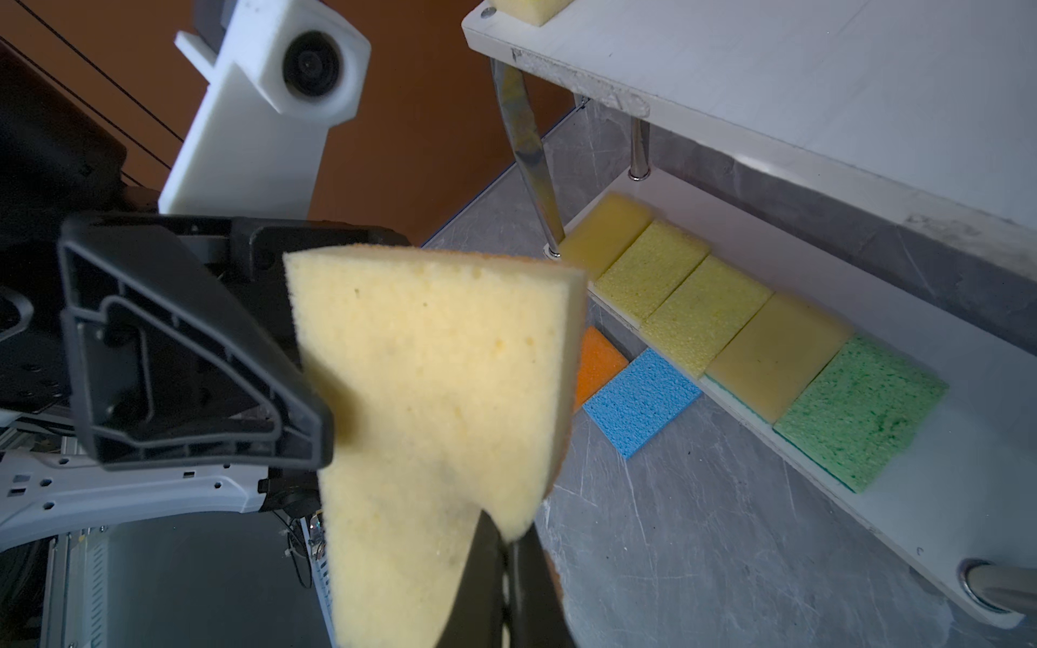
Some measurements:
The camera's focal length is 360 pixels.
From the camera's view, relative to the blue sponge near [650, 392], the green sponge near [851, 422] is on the right.
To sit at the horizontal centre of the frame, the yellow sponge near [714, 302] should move left.
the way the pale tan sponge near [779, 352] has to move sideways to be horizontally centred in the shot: left.
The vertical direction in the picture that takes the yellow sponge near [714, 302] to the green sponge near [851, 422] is down.
